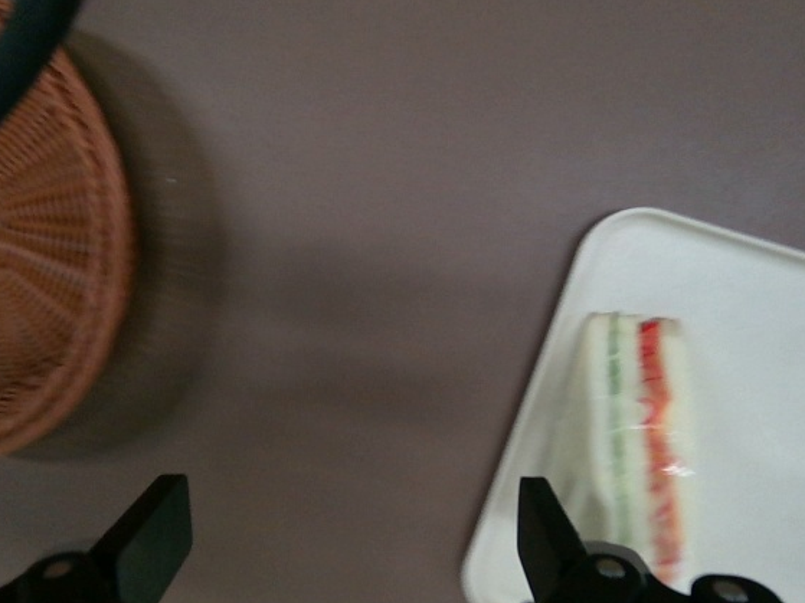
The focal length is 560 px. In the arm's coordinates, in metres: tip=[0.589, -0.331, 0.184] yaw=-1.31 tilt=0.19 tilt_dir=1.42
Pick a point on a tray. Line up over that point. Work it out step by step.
Tray: pixel (771, 369)
Going straight down, the gripper lands at: (429, 362)
Error right in the picture ≈ 0.191 m
Error up in the picture ≈ 0.000 m
Picture right, in the arm's axes = (cos(yaw), sin(yaw)) = (cos(-1.31), sin(-1.31)) = (0.258, -0.966)
Picture up, in the arm's axes = (-sin(yaw), cos(yaw)) = (0.966, 0.258)
Move = error right × picture right + error up × picture up = 0.191 × (0.258, -0.966) + 0.000 × (0.966, 0.258) = (0.049, -0.185) m
New position = tip + move = (0.589, -0.331) + (0.049, -0.185) = (0.638, -0.516) m
Length of the move = √(0.049² + (-0.185)²) = 0.191 m
Lined up to begin with (within 0.02 m)? 0.191 ≥ 0.02, so no
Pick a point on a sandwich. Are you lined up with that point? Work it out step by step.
Sandwich: pixel (635, 441)
Going straight down, the gripper lands at: (429, 362)
Error right in the picture ≈ 0.108 m
Error up in the picture ≈ -0.027 m
Picture right, in the arm's axes = (cos(yaw), sin(yaw)) = (cos(-1.31), sin(-1.31)) = (0.258, -0.966)
Picture up, in the arm's axes = (-sin(yaw), cos(yaw)) = (0.966, 0.258)
Move = error right × picture right + error up × picture up = 0.108 × (0.258, -0.966) + (-0.027) × (0.966, 0.258) = (0.002, -0.111) m
New position = tip + move = (0.589, -0.331) + (0.002, -0.111) = (0.591, -0.442) m
Length of the move = √(0.002² + (-0.111)²) = 0.111 m
Lined up (within 0.02 m)? 0.111 ≥ 0.02, so no
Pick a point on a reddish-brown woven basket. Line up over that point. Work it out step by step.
Reddish-brown woven basket: pixel (23, 238)
Going straight down, the gripper lands at: (429, 362)
Error right in the picture ≈ -0.259 m
Error up in the picture ≈ 0.080 m
Picture right, in the arm's axes = (cos(yaw), sin(yaw)) = (cos(-1.31), sin(-1.31)) = (0.258, -0.966)
Picture up, in the arm's axes = (-sin(yaw), cos(yaw)) = (0.966, 0.258)
Move = error right × picture right + error up × picture up = -0.259 × (0.258, -0.966) + 0.080 × (0.966, 0.258) = (0.010, 0.271) m
New position = tip + move = (0.589, -0.331) + (0.010, 0.271) = (0.599, -0.060) m
Length of the move = √(0.010² + 0.271²) = 0.271 m
Lined up to begin with (within 0.02 m)? 0.271 ≥ 0.02, so no
